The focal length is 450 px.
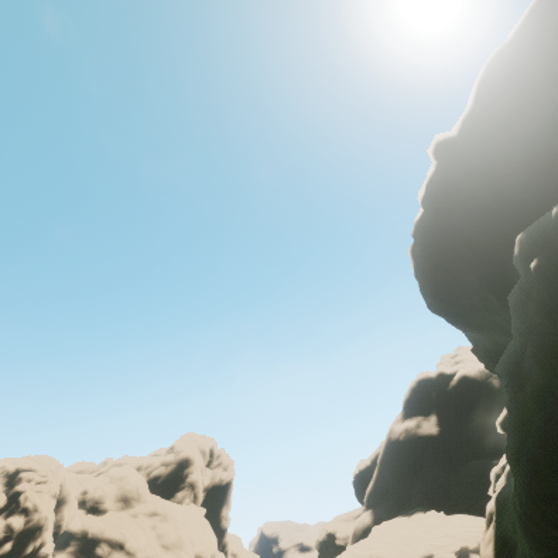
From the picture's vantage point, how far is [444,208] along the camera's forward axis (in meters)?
39.8

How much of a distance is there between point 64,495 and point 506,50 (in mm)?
77131

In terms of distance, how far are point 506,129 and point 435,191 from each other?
8511 mm

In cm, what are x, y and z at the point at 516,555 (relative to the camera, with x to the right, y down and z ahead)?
(1534, 1793, 2921)

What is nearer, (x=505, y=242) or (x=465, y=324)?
(x=505, y=242)

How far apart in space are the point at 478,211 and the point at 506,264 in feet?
15.8

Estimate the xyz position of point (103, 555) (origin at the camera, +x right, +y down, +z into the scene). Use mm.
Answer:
(-28951, 45741, 73319)

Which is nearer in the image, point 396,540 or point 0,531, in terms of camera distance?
point 0,531

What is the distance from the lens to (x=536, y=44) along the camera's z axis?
30255 millimetres

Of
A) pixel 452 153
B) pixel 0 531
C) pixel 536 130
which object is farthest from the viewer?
pixel 0 531

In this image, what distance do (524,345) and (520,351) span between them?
240 millimetres

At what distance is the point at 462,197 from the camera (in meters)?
38.0

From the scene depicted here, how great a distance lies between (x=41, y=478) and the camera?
62.2 metres

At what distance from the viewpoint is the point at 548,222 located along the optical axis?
13701 millimetres

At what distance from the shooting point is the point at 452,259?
3896 cm

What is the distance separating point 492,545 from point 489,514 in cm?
361

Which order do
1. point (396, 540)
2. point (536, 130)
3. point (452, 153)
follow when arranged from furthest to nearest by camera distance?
point (396, 540) → point (452, 153) → point (536, 130)

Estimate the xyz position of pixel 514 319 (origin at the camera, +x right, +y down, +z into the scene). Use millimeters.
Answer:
(8009, 1403, 15490)

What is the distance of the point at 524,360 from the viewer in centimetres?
1378

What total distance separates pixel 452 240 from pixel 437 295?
6191 mm

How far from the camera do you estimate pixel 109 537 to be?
3010 inches

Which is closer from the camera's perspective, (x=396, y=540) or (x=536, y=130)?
(x=536, y=130)

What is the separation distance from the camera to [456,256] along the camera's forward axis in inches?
1511
